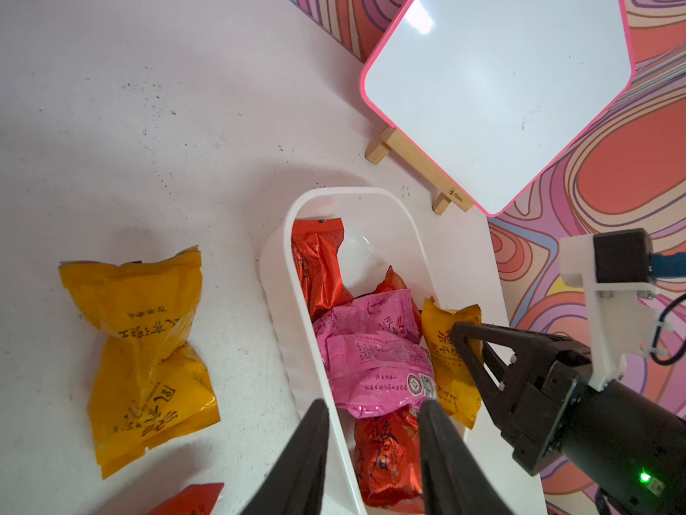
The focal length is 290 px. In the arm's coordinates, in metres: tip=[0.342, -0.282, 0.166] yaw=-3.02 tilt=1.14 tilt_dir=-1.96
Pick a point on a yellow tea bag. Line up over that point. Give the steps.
Yellow tea bag: pixel (153, 401)
Going straight down, the gripper lands at: (223, 410)
Error right in the image ≈ -0.039 m
Error up in the image ≈ 0.004 m
Image right, in the arm's axes = (cos(yaw), sin(yaw)) = (cos(-3.02), sin(-3.02)) = (-0.993, -0.121)
Image up, in the arm's axes = (-sin(yaw), cos(yaw)) = (0.121, -0.993)
Move = error right × image right + error up × image up = -0.039 × (-0.993, -0.121) + 0.004 × (0.121, -0.993) = (0.039, 0.001) m
New position = tip + move = (0.342, -0.282) + (0.039, 0.001) = (0.381, -0.281) m
Distance to move = √(0.039² + 0.001²) = 0.039 m
Lined up to begin with (within 0.02 m)? 0.039 ≥ 0.02, so no
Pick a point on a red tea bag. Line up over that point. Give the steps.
Red tea bag: pixel (392, 283)
Going straight down, the gripper lands at: (223, 410)
Error right in the image ≈ 0.143 m
Error up in the image ≈ 0.107 m
Image right, in the arm's axes = (cos(yaw), sin(yaw)) = (cos(-3.02), sin(-3.02)) = (-0.993, -0.121)
Image up, in the arm's axes = (-sin(yaw), cos(yaw)) = (0.121, -0.993)
Move = error right × image right + error up × image up = 0.143 × (-0.993, -0.121) + 0.107 × (0.121, -0.993) = (-0.129, -0.124) m
New position = tip + move = (0.342, -0.282) + (-0.129, -0.124) = (0.213, -0.406) m
Distance to move = √((-0.129)² + (-0.124)²) = 0.179 m
Lined up to begin with (within 0.02 m)? 0.179 ≥ 0.02, so no
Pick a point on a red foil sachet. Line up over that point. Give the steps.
Red foil sachet: pixel (316, 234)
Going straight down, the gripper lands at: (223, 410)
Error right in the image ≈ 0.045 m
Error up in the image ≈ 0.124 m
Image right, in the arm's axes = (cos(yaw), sin(yaw)) = (cos(-3.02), sin(-3.02)) = (-0.993, -0.121)
Image up, in the arm's axes = (-sin(yaw), cos(yaw)) = (0.121, -0.993)
Move = error right × image right + error up × image up = 0.045 × (-0.993, -0.121) + 0.124 × (0.121, -0.993) = (-0.030, -0.129) m
New position = tip + move = (0.342, -0.282) + (-0.030, -0.129) = (0.312, -0.411) m
Distance to move = √((-0.030)² + (-0.129)²) = 0.132 m
Lined up to begin with (within 0.02 m)? 0.132 ≥ 0.02, so no
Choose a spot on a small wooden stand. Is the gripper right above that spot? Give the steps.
Small wooden stand: pixel (395, 142)
Going straight down, the gripper lands at: (223, 410)
Error right in the image ≈ 0.129 m
Error up in the image ≈ 0.266 m
Image right, in the arm's axes = (cos(yaw), sin(yaw)) = (cos(-3.02), sin(-3.02)) = (-0.993, -0.121)
Image up, in the arm's axes = (-sin(yaw), cos(yaw)) = (0.121, -0.993)
Move = error right × image right + error up × image up = 0.129 × (-0.993, -0.121) + 0.266 × (0.121, -0.993) = (-0.096, -0.280) m
New position = tip + move = (0.342, -0.282) + (-0.096, -0.280) = (0.246, -0.562) m
Distance to move = √((-0.096)² + (-0.280)²) = 0.296 m
Lined up (within 0.02 m)? 0.296 ≥ 0.02, so no
